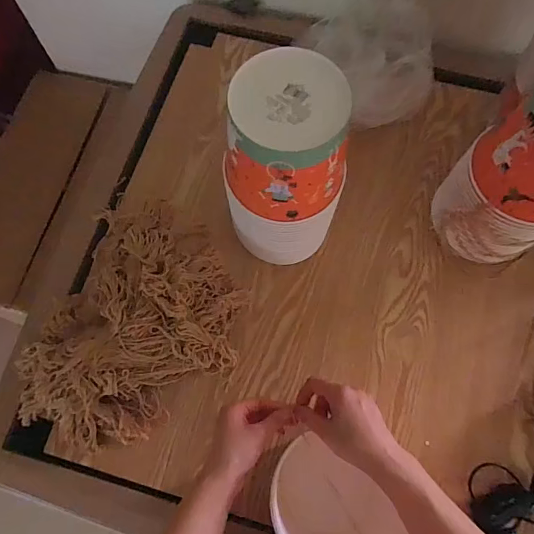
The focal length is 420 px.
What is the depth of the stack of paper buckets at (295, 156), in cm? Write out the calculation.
Opposite edges: (293, 47), (280, 266)
Physical size ≈ 29.6 cm
Size in the image = √((293 − 280)² + (266 − 47)²) = 219 px
Distance = focal length × physical size / size in the image = 420 × 29.6 / 219 = 56.8 cm
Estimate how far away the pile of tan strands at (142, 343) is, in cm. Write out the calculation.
Opposite edges: (201, 229), (71, 449)
Physical size ≈ 37.5 cm
Size in the image = √((201 − 71)² + (449 − 229)²) = 256 px
Distance = focal length × physical size / size in the image = 420 × 37.5 / 256 = 61.5 cm
